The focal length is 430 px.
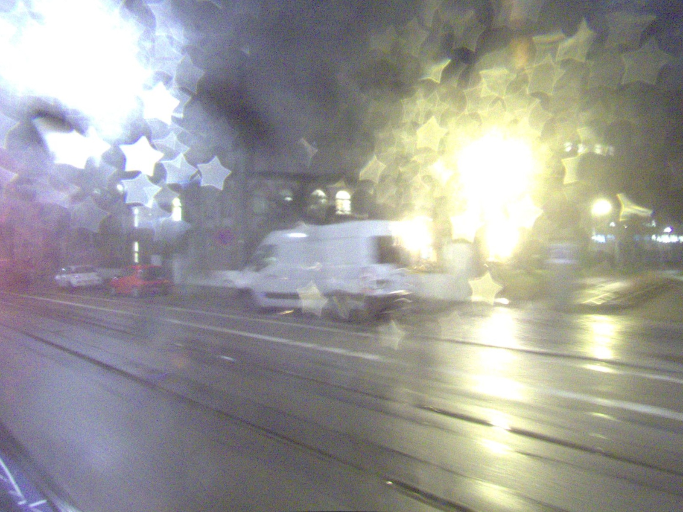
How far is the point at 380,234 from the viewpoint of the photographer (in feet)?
33.9

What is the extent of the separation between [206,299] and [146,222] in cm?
2932

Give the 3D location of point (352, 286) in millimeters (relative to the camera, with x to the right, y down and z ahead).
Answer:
(256, 727, 10280)

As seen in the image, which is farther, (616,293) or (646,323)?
(616,293)

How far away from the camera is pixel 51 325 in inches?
420

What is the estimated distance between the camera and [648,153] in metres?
22.5

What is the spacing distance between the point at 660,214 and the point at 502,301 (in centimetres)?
2719

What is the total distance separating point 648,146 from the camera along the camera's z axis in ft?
74.1

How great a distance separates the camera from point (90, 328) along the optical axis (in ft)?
33.5

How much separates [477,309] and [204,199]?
28232mm

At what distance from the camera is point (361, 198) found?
28.8 meters

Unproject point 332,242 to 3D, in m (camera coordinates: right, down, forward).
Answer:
(-0.24, -0.34, 10.77)

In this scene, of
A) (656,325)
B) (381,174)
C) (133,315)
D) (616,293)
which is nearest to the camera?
(656,325)

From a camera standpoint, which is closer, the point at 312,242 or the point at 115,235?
the point at 312,242

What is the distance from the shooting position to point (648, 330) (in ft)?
28.4

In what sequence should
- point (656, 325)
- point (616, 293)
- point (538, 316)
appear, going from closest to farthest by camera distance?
point (656, 325)
point (538, 316)
point (616, 293)

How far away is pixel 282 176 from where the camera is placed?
107 feet

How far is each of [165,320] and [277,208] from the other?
1739 cm

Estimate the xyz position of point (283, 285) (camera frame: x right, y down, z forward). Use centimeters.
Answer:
(-160, 79, 1176)

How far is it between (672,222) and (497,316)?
29.6 metres

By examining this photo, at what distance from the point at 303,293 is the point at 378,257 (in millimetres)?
2421

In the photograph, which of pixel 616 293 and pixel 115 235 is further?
pixel 115 235

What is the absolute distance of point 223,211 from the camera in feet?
110
